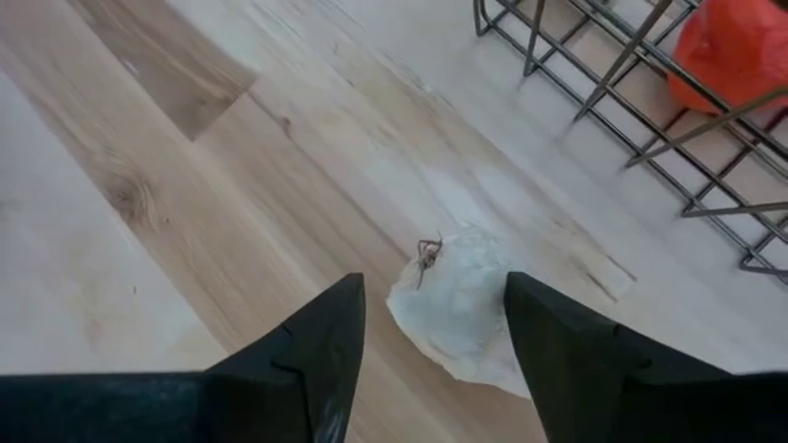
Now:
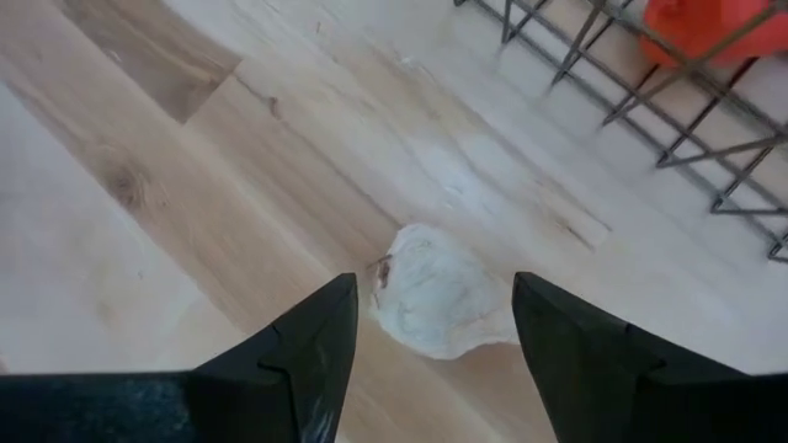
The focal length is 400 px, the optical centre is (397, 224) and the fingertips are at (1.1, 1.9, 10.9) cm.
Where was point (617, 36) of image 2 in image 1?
[643, 76]
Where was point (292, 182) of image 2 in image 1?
[299, 207]
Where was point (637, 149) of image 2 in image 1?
[661, 194]
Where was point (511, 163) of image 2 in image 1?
[530, 201]
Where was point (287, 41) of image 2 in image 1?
[305, 62]
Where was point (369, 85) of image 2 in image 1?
[387, 112]
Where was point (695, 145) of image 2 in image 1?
[725, 195]
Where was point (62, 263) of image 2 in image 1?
[56, 275]
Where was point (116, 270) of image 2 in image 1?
[111, 285]
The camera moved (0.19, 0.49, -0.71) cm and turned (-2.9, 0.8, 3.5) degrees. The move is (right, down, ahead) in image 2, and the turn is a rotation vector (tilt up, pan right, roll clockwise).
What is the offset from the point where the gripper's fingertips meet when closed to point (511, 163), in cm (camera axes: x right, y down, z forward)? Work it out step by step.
Match in image 1: (530, 201)
Lens distortion: small
With the camera's turn undone = (530, 201) rotated by (2.9, -0.8, -3.5) degrees = (522, 173)
Shift in x = 522 - 511 = 11 px
Pixels from centre = 522 - 397 = 125 px
Depth = (focal length · move right - pixels from centre · move ahead) / shift = (400 · 0.19 - 125 · (-0.71)) / 11 = (76 - (-88.75)) / 11 = 164.75 / 11 = 15.0 cm
Right of the camera = (x - centre x) · depth / focal length = (511 - 397) · 15.0 / 400 = 4.3 cm
Down from the camera = (y - centre y) · depth / focal length = (163 - 224) · 15.0 / 400 = -2.3 cm
From the fingertips = (right, down, depth) - fingertips = (4.3, -2.3, 15.0) - (1.1, 1.9, 10.9) = (3.2, -4.2, 4.1) cm
Between the fingers? no
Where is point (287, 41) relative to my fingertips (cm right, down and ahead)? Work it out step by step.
Match in image 1: (305, 62)
Lens distortion: small
With the camera's turn undone = (305, 62) rotated by (2.9, -0.8, -3.5) degrees = (286, 44)
Shift in y = 44 - 41 = 3 px, too small to triangulate
Depth by eye ≈ 17.3 cm
Right of the camera = (x - centre x) · depth / focal length = (287 - 397) · 17.3 / 400 = -4.8 cm
Down from the camera = (y - centre y) · depth / focal length = (41 - 224) · 17.3 / 400 = -7.9 cm
From the fingertips = (right, down, depth) - fingertips = (-4.8, -7.9, 17.3) - (1.1, 1.9, 10.9) = (-5.9, -9.8, 6.4) cm
Between the fingers? no
